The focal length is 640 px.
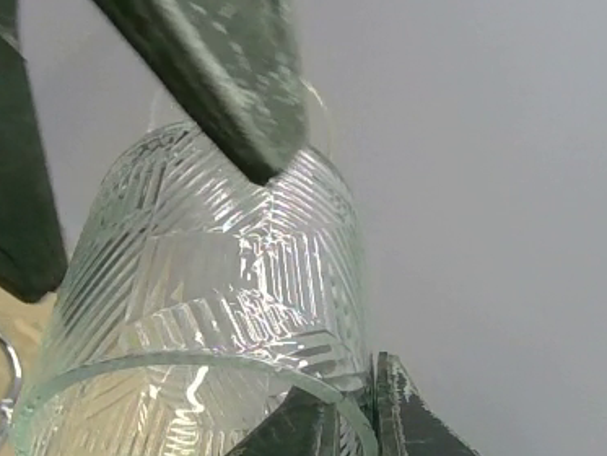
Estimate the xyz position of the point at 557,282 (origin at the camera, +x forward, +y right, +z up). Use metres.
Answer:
(0.572, 0.235, -0.050)

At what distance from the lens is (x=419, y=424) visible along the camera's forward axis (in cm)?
9.5

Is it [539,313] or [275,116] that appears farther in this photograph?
[539,313]

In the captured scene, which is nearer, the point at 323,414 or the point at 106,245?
the point at 323,414

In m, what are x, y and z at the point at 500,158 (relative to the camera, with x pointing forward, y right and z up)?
(0.593, 0.185, 0.065)

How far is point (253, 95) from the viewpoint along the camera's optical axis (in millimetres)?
93

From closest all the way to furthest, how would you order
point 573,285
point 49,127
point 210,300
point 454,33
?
1. point 210,300
2. point 573,285
3. point 454,33
4. point 49,127

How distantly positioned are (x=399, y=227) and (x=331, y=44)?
193 millimetres

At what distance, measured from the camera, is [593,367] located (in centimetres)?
55.8

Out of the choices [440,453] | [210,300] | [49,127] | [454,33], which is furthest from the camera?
[49,127]

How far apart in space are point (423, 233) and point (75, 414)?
51.6cm

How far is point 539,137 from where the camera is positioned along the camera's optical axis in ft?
1.909

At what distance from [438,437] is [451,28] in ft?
1.896

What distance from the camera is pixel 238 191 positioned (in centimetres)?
13.4

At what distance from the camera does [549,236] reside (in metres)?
0.576

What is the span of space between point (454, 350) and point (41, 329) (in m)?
0.385

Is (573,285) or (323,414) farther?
(573,285)

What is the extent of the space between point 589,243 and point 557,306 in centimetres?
6.5

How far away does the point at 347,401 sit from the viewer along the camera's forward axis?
4.26 inches

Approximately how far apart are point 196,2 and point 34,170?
99 millimetres

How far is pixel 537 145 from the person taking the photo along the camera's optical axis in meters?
0.582

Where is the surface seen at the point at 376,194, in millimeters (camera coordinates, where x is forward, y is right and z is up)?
(633, 73, 32)

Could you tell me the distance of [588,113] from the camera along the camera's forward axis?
0.567 m
